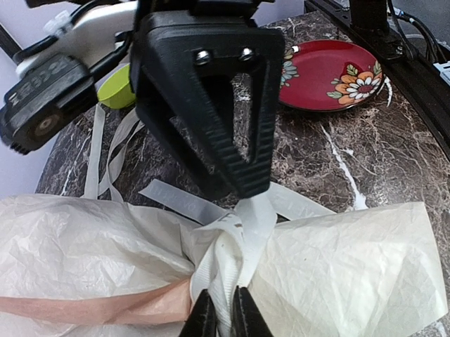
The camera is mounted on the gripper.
what move, relative to the hand itself, reaches the plate near (x=330, y=75)
Report lengths in centimeters. Roughly is fine.
14 cm right, 9 cm up and 24 cm forward in the gripper frame.

